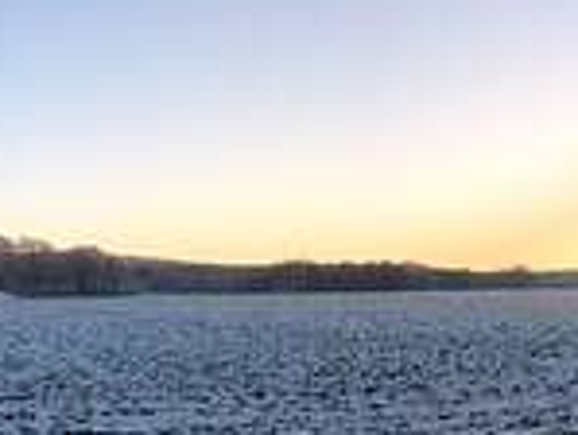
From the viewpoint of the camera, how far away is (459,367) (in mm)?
29927

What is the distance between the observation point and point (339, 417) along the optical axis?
20.3m

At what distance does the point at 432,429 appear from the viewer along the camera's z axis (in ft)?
61.1

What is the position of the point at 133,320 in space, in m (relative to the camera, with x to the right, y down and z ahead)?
(-8.29, 5.70, 62.41)

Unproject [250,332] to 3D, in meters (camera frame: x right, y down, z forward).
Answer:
(-1.49, 4.94, 48.20)

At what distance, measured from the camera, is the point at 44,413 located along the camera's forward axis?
2197 cm

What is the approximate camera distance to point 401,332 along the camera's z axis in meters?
46.8

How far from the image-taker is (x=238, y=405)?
22382 mm

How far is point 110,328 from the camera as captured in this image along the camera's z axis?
52942 millimetres

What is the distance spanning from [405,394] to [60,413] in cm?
717

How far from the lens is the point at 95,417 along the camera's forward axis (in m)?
21.2

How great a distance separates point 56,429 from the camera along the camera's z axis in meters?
19.8

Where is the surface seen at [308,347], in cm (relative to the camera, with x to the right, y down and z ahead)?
(78, 441, 3768)
